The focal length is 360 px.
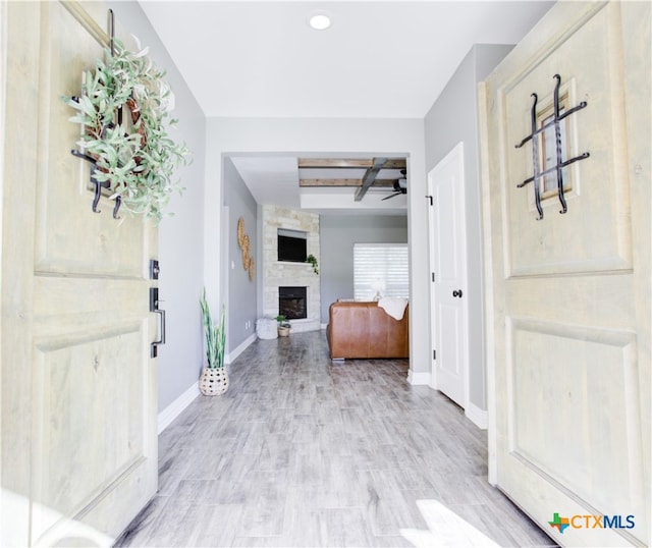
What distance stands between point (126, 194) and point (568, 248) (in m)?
1.60

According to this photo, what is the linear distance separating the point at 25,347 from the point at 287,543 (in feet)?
3.51

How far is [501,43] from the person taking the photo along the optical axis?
2510mm

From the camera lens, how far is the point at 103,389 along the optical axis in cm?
127

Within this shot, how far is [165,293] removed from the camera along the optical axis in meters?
2.51

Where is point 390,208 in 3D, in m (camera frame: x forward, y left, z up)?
(7.46, -1.34, 1.36)

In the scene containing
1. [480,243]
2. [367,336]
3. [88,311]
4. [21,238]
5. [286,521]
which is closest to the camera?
[21,238]

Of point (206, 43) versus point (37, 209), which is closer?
point (37, 209)

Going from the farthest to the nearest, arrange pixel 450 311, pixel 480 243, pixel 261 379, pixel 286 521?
1. pixel 261 379
2. pixel 450 311
3. pixel 480 243
4. pixel 286 521

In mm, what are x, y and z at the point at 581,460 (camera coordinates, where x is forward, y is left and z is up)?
(1188, -839, -615)

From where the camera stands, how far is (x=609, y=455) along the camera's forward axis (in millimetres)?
1077

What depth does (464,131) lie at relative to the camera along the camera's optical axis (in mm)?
2711

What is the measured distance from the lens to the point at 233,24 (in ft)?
7.55

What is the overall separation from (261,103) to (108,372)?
2761 millimetres

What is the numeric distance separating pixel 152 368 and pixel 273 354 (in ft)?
11.8

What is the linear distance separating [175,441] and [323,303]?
20.4 ft

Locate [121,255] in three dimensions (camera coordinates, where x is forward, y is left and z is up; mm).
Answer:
(1392, 787, 73)

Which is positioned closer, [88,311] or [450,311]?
[88,311]

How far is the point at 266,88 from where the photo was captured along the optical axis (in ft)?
9.97

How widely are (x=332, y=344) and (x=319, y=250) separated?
3915 millimetres

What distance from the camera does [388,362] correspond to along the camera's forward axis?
4.54 meters

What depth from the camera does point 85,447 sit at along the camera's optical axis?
1.17 meters

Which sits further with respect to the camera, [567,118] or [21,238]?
[567,118]
